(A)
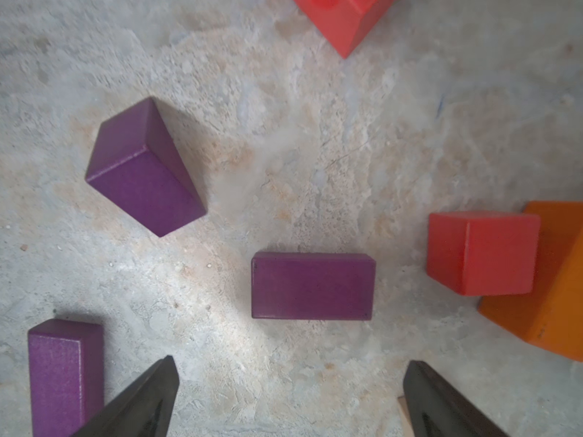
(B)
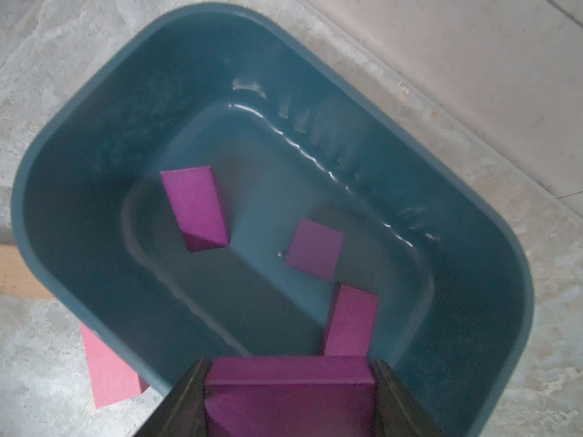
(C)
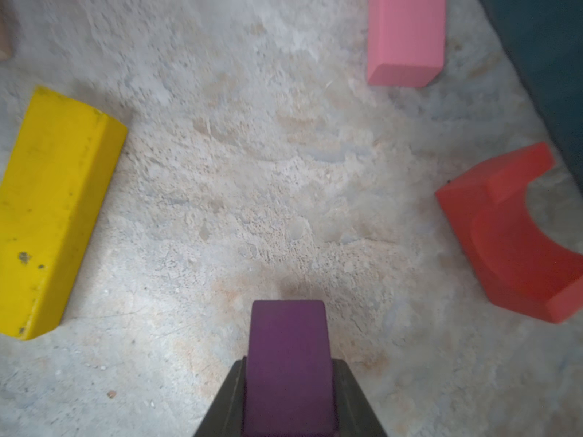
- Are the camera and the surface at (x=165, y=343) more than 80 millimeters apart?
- yep
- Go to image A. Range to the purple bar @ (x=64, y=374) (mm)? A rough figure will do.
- approximately 121 millimeters
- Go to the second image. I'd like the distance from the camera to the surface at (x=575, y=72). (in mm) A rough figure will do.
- approximately 160 millimeters
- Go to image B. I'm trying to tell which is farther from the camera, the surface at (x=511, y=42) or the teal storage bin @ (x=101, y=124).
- the surface at (x=511, y=42)
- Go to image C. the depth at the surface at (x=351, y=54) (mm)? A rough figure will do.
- approximately 121 millimeters
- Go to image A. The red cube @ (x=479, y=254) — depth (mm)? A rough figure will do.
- approximately 101 millimeters
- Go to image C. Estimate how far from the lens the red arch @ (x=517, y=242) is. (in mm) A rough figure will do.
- approximately 108 millimeters
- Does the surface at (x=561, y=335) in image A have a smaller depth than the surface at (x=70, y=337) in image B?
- yep
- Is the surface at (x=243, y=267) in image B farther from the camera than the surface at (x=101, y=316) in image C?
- yep
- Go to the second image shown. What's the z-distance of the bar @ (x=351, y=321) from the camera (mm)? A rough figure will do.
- approximately 165 millimeters
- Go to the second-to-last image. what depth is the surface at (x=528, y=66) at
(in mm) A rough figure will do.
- approximately 172 millimeters
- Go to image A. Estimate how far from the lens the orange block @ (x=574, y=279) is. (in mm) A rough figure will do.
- approximately 101 millimeters
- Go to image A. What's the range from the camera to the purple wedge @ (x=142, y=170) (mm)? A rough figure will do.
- approximately 101 millimeters
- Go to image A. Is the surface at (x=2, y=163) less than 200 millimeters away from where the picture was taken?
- yep
